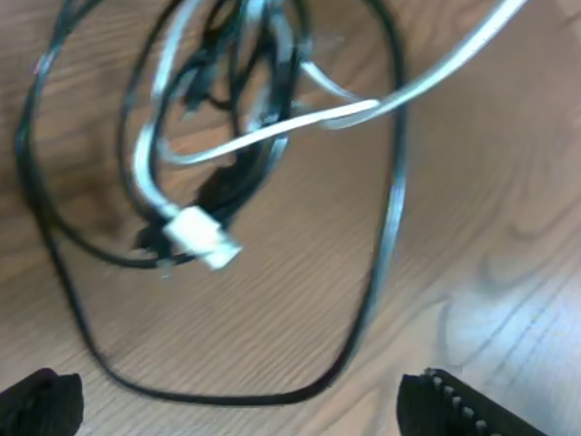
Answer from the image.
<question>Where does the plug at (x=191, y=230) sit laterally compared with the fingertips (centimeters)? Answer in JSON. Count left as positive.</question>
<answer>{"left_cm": 1.8}</answer>
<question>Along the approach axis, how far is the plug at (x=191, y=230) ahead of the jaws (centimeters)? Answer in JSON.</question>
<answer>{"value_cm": 7.7}</answer>
